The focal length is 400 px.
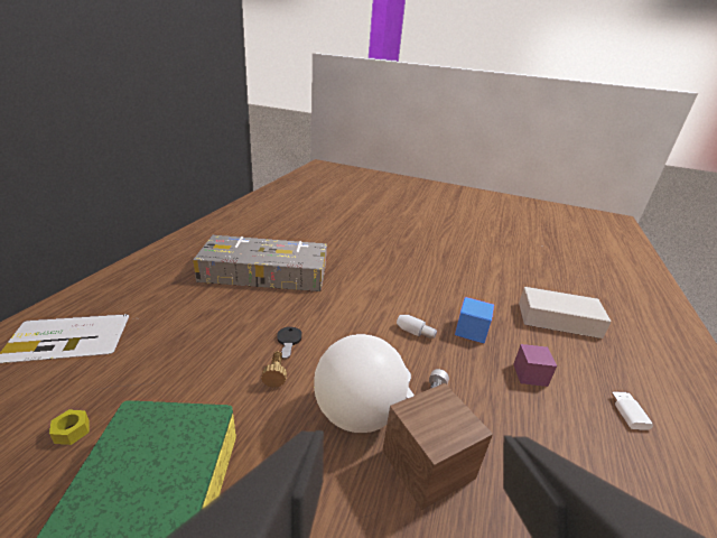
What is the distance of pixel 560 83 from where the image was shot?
67.7 centimetres

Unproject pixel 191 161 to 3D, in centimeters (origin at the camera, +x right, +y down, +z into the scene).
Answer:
(-33.0, -21.1, 78.6)

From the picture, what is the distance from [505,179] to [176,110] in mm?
628

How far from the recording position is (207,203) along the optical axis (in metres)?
0.863

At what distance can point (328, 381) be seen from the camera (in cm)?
26.0

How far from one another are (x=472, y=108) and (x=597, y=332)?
497 millimetres

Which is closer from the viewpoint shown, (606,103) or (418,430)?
(418,430)

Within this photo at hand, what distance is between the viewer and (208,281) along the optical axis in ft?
1.429

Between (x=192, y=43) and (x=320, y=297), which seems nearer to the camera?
(x=320, y=297)

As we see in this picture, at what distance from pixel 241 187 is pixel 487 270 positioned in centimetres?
66.9

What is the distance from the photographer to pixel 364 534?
0.751 feet

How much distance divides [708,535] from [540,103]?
651 millimetres

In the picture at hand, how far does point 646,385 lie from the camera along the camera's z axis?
352 millimetres

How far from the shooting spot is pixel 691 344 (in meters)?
0.408

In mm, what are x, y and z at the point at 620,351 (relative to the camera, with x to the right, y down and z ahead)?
(255, 80, 390)

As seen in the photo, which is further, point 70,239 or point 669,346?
point 70,239

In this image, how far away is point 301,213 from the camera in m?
0.624
